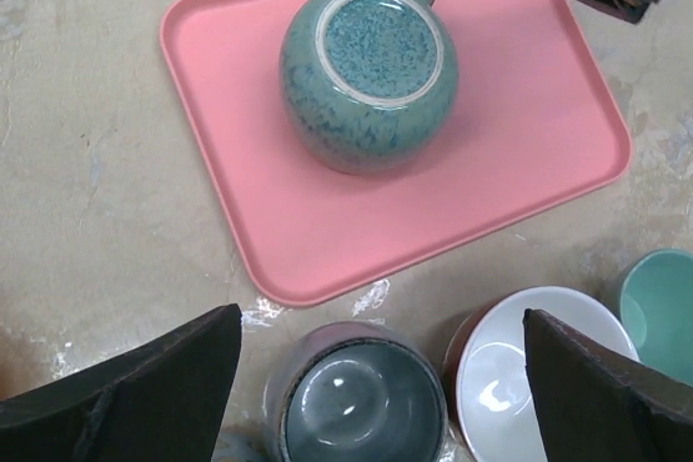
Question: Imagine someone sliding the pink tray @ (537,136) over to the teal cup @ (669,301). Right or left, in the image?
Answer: Right.

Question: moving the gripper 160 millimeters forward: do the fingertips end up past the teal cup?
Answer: Yes.

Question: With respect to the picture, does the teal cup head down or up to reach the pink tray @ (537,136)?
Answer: Up.

